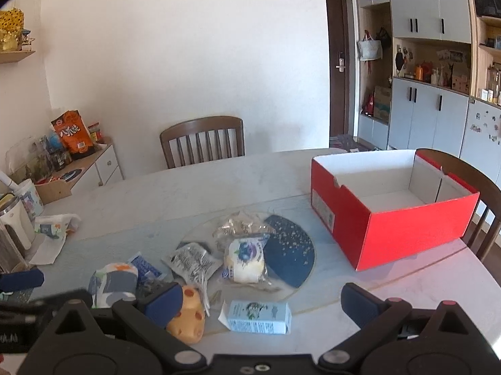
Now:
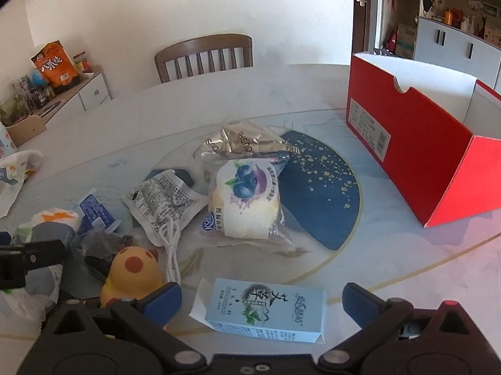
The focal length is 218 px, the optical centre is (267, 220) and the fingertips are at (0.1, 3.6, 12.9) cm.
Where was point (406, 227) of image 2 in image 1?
[344, 272]
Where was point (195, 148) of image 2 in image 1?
[212, 230]
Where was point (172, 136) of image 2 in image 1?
[191, 217]
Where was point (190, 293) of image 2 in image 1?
[215, 313]
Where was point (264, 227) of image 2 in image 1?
[255, 276]
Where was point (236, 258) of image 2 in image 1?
[240, 293]
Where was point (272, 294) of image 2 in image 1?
[260, 305]
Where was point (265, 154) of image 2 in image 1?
[255, 235]
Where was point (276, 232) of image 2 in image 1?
[262, 279]
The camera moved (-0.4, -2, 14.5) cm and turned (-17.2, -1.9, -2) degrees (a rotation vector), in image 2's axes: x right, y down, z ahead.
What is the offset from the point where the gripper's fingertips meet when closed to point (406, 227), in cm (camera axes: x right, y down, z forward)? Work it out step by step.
Match in image 1: (344, 272)
Lens distortion: too large to triangulate
Estimated depth ~ 18.1 cm
Right of the camera ~ 13.5 cm
Down from the camera ~ 0.6 cm
Offset = (right, down, depth) - fingertips = (13.5, 0.6, 18.1) - (0.1, 3.6, 12.9) = (13.4, -3.0, 5.2) cm
Between the fingers? no
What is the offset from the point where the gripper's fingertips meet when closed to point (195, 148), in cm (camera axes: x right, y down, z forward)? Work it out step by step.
Match in image 1: (212, 230)
Lens distortion: too large to triangulate
Estimated depth ~ 25.2 cm
Right of the camera ~ -9.1 cm
Down from the camera ~ -9.1 cm
Offset = (right, down, depth) - fingertips = (-9.1, -9.1, 25.2) - (0.1, 3.6, 12.9) = (-9.2, -12.7, 12.3) cm
Between the fingers? no
